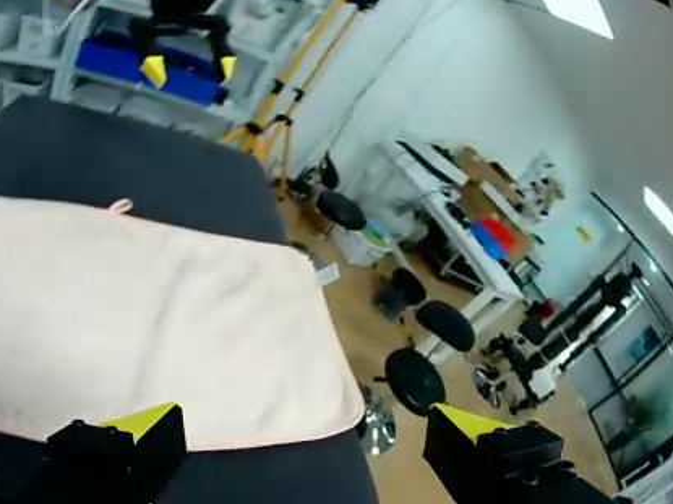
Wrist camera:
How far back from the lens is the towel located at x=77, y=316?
Approximately 0.29 m
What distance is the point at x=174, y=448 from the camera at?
Approximately 0.08 m
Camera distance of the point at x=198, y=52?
Approximately 1.65 m
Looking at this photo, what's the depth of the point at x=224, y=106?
Approximately 1.79 m
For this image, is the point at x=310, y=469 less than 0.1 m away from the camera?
No
